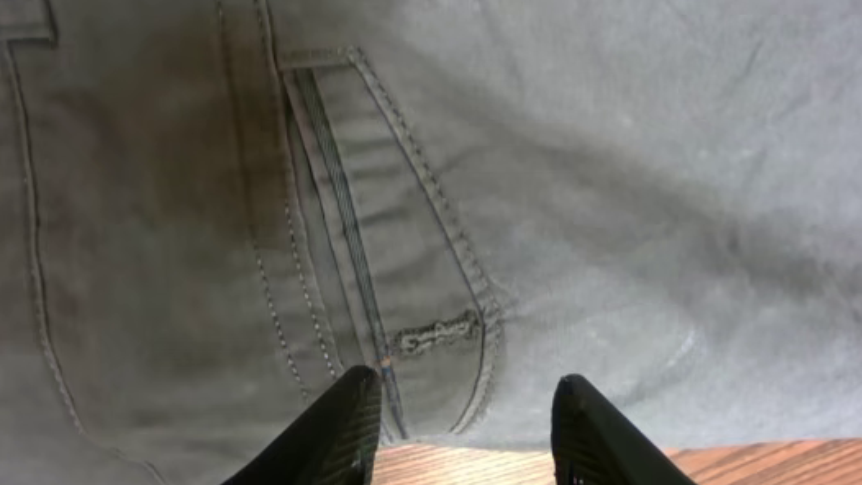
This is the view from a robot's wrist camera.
The remaining forward travel before the fingers are even with the grey cloth at (489,149) is 0.090 m.
The gripper's vertical error to the grey cloth at (489,149), expressed in its own frame, is 0.013 m up.
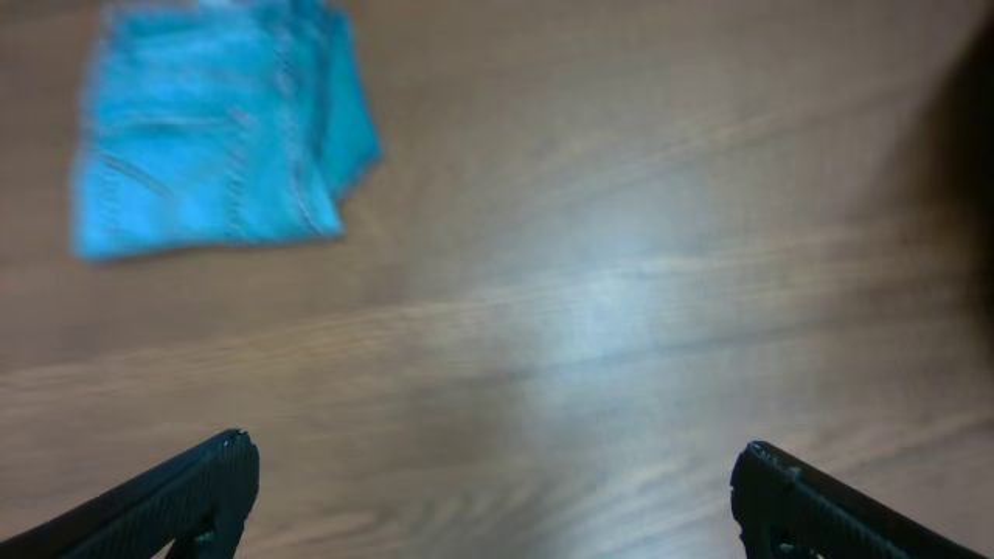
The remaining forward travel before the fingers are even with the light blue garment at (233,142) is 0.364 m.
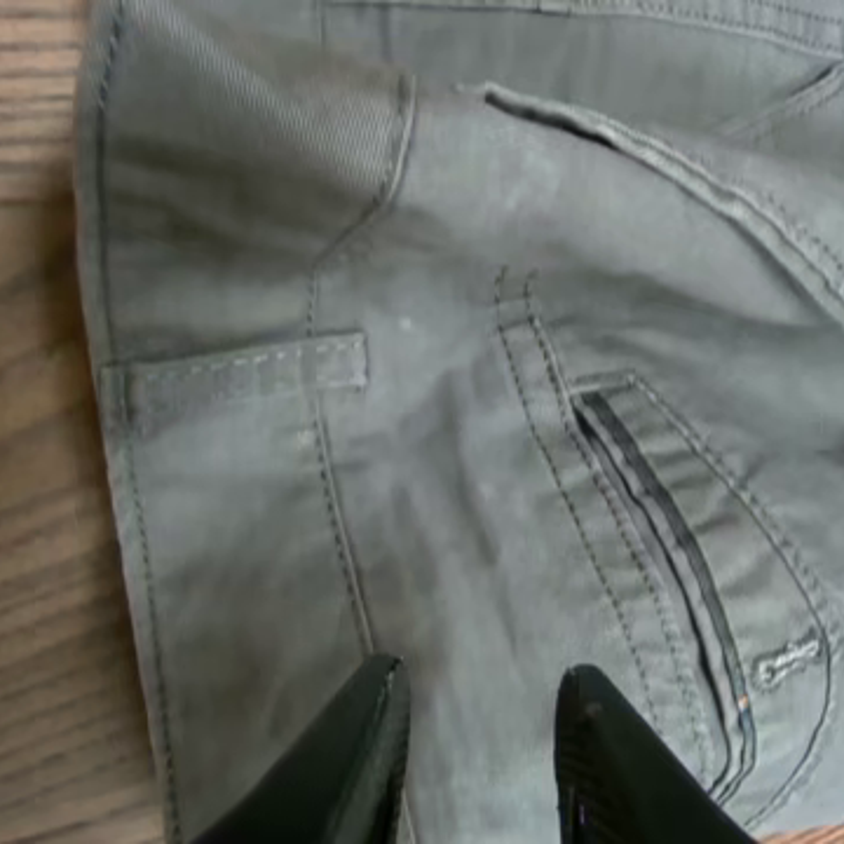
The remaining forward travel before the fingers are even with the grey cloth at (664,324) is 0.107 m.
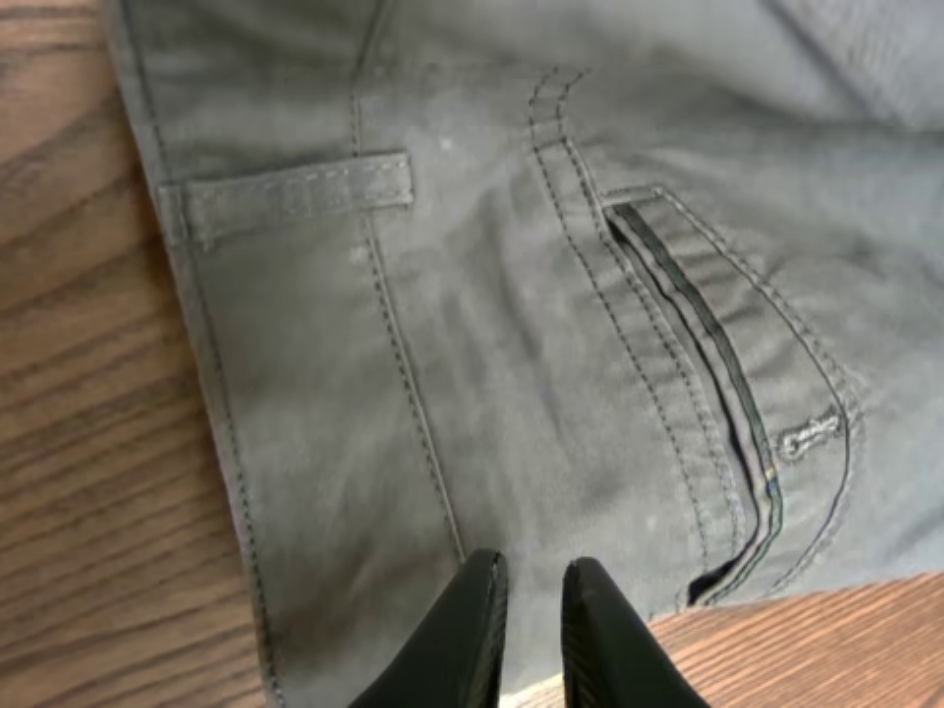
The remaining forward travel before the fingers are even with the grey cloth at (669,282) is 0.096 m.
